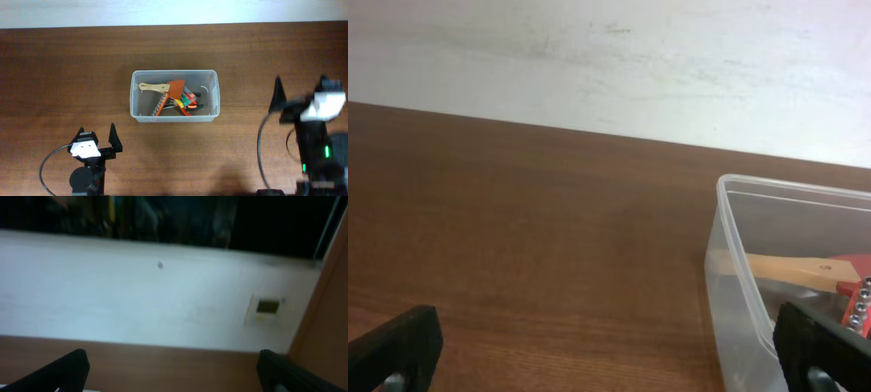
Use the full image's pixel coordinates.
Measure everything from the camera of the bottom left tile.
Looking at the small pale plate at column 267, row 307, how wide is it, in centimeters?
Approximately 14 centimeters

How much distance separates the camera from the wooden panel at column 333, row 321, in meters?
Approximately 0.56 meters

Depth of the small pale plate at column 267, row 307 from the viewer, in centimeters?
Approximately 65 centimeters

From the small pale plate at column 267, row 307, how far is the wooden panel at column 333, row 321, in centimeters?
Approximately 19 centimeters

